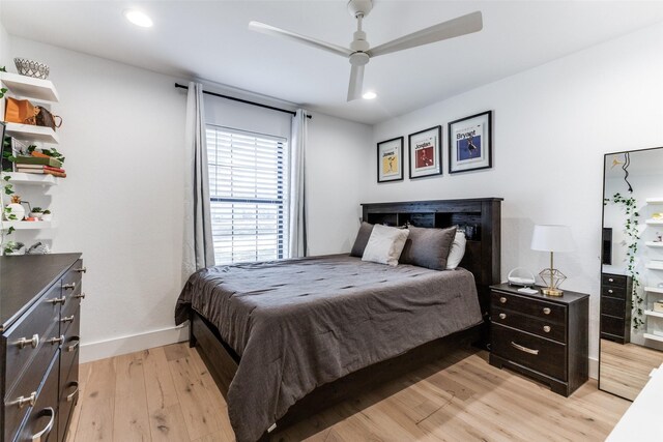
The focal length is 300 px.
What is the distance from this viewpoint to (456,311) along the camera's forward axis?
8.24 ft

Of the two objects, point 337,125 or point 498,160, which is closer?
point 498,160

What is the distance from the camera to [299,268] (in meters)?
2.88

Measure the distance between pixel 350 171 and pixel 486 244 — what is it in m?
2.09

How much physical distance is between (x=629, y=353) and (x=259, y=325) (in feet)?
8.39

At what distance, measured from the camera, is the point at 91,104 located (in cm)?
257

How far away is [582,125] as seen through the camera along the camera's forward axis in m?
2.41

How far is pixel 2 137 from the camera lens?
65.8 inches

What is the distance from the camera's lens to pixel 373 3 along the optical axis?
1870 millimetres

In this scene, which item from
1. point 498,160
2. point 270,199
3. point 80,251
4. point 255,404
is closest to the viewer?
point 255,404

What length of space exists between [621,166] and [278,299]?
2604 millimetres

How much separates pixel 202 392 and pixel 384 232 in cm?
224

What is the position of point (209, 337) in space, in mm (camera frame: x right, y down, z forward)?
(-918, 883, 2250)

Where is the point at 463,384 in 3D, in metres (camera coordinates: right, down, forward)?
(1.00, 1.24, 2.26)

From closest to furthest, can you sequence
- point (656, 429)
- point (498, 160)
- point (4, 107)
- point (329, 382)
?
point (656, 429) → point (329, 382) → point (4, 107) → point (498, 160)

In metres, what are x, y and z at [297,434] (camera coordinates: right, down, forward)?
(-0.20, 1.24, 1.73)

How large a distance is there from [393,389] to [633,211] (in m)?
2.12

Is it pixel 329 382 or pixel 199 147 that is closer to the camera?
pixel 329 382

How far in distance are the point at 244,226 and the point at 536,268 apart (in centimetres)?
294

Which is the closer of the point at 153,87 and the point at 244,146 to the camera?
the point at 153,87

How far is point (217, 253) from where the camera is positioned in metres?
3.21

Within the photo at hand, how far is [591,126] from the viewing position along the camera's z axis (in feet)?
7.77

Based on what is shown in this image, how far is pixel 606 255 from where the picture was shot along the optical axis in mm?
2221
